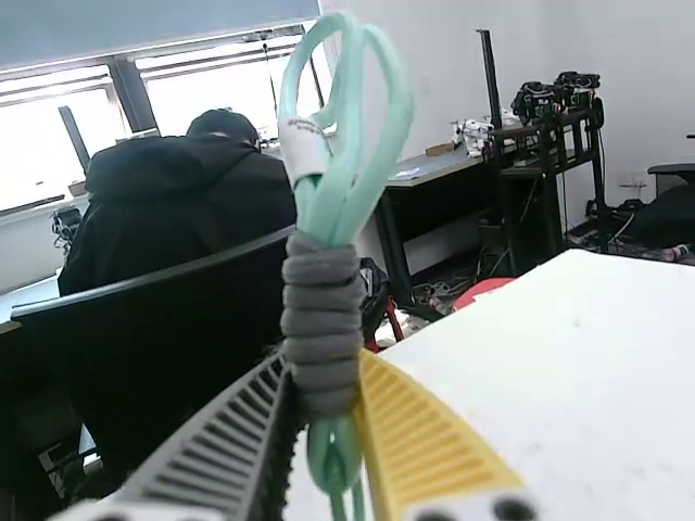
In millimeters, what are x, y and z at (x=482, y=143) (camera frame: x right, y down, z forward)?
(492, -431, 1797)

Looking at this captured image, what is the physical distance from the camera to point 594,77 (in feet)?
6.045

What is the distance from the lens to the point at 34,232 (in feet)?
5.698

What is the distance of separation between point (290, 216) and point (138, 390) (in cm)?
35.2

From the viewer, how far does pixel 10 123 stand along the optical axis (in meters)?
1.710

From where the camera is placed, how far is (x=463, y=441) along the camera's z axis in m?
0.095

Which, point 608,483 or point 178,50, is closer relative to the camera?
point 608,483

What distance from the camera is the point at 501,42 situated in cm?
232.3

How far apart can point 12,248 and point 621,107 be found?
8.061 ft

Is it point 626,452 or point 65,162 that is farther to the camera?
point 65,162

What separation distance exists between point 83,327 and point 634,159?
7.453ft

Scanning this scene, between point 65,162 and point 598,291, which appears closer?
point 598,291

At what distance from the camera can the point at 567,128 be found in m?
1.829

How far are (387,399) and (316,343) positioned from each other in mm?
21

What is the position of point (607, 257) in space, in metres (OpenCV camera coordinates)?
(0.393, -0.006, 0.747)

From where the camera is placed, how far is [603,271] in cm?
70.1

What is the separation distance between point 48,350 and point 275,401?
0.625m

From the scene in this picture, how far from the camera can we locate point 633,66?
202.4 centimetres

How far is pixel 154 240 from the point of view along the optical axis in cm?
79.4

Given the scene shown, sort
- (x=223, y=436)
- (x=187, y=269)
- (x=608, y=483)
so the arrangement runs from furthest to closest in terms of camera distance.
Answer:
(x=187, y=269), (x=608, y=483), (x=223, y=436)

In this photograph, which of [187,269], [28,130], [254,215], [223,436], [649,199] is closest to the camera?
[223,436]

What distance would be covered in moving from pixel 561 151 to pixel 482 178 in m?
0.463

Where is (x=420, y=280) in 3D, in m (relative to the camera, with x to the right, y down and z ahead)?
(0.334, 0.088, 2.253)
